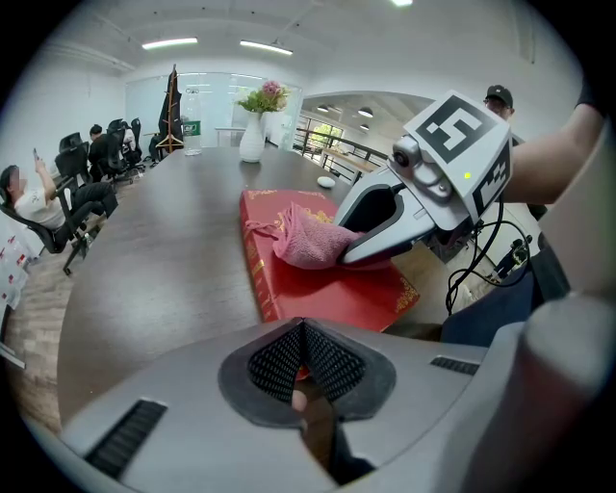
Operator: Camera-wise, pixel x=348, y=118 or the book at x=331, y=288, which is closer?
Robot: It's the book at x=331, y=288.
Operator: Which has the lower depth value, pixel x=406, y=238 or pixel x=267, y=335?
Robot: It looks like pixel x=267, y=335 is nearer.
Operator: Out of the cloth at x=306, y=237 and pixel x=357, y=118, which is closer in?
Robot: The cloth at x=306, y=237 is nearer.
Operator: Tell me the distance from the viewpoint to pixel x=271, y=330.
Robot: Somewhere near 0.084 m.
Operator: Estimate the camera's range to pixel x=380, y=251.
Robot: The camera is 0.126 m from pixel x=380, y=251.
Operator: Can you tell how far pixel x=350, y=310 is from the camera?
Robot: Close to 0.125 m.
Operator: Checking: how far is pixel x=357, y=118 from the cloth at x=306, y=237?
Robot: Roughly 6.311 m.
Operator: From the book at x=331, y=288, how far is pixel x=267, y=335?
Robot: Approximately 0.080 m.
